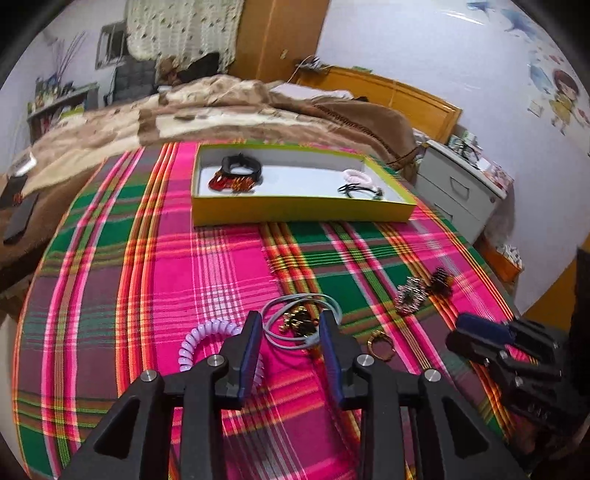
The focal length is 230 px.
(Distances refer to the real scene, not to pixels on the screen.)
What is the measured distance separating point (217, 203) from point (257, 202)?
0.037 metres

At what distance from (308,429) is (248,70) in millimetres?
2374

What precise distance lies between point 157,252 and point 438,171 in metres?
1.010

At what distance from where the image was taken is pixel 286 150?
323 millimetres

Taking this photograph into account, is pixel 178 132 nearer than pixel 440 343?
No

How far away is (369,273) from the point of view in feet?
0.681

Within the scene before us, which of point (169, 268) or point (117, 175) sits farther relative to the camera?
point (117, 175)

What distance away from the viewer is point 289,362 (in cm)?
13.4

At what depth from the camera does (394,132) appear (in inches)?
30.87

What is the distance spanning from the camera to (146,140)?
0.474m

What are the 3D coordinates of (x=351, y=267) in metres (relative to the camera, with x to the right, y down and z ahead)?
(0.055, 0.009, 0.208)

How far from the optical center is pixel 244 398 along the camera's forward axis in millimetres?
67

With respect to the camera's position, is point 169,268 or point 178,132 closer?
point 169,268

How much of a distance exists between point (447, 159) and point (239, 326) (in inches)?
39.11

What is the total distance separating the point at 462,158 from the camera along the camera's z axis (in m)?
0.736

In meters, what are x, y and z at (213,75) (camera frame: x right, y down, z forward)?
(-0.840, -1.940, 1.719)

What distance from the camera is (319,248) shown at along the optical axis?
0.217 metres
